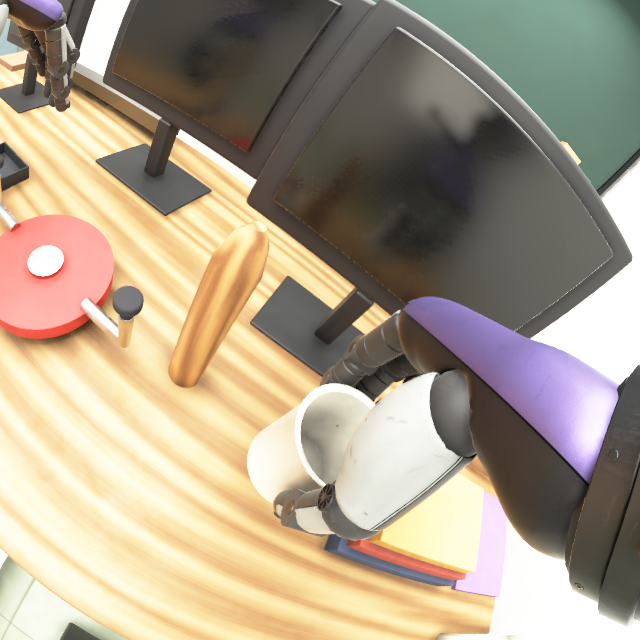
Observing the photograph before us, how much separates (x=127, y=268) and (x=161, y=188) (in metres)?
0.230

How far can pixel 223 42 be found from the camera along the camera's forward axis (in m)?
0.352

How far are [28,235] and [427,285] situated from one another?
592 mm

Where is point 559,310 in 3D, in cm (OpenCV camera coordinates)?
(35.6, -1.4, 37.8)

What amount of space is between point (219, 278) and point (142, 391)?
22.2 centimetres

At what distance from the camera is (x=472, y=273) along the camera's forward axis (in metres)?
0.392

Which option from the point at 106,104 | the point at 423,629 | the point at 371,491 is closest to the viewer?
the point at 371,491

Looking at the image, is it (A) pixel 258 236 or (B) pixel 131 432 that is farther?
(B) pixel 131 432

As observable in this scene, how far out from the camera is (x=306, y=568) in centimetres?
33.0

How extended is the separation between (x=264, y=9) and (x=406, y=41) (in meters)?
0.244

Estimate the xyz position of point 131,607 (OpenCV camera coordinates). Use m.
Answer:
(-0.203, 0.310, 0.196)

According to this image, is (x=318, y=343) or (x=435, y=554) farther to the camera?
(x=318, y=343)

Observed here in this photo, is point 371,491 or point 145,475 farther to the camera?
point 145,475

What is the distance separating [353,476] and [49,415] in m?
0.361

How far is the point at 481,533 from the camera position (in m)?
0.500

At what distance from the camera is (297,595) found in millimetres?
299

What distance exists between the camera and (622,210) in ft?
3.021

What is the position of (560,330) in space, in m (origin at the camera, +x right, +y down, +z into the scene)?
(0.960, 0.042, 1.013)

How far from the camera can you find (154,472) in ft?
1.014

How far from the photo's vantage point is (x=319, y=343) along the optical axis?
1.860 ft

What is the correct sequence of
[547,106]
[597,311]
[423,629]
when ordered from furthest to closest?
[547,106], [597,311], [423,629]

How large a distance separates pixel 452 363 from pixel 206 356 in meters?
0.277

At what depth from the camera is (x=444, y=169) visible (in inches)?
12.83
